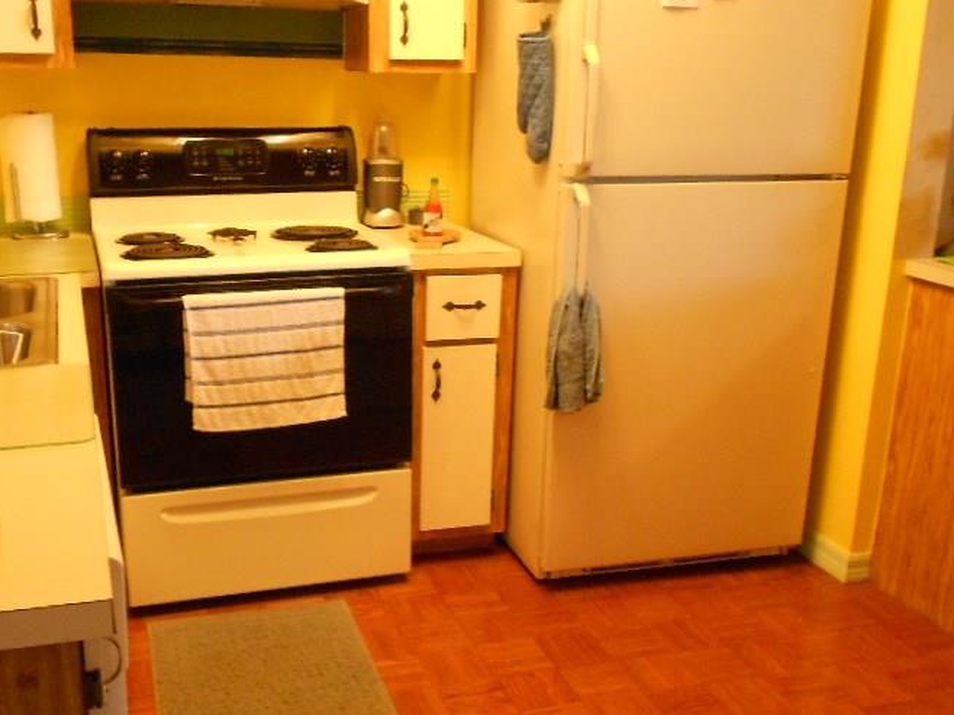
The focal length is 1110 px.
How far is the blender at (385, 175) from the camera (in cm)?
337.5
